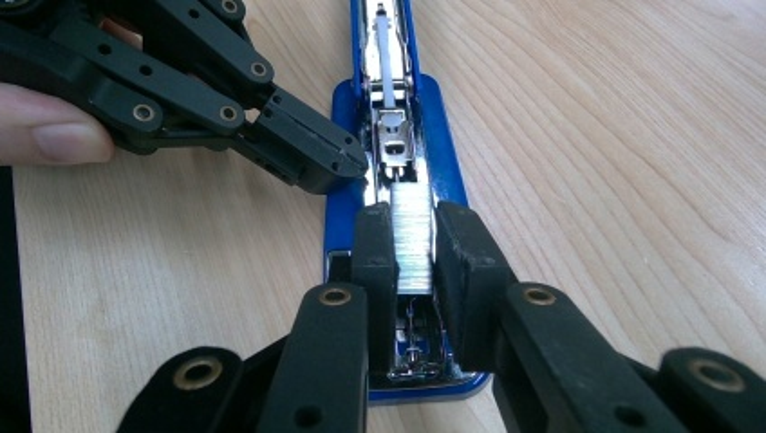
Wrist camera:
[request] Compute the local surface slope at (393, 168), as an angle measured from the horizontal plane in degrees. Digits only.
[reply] 16
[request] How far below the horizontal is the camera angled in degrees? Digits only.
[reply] 65
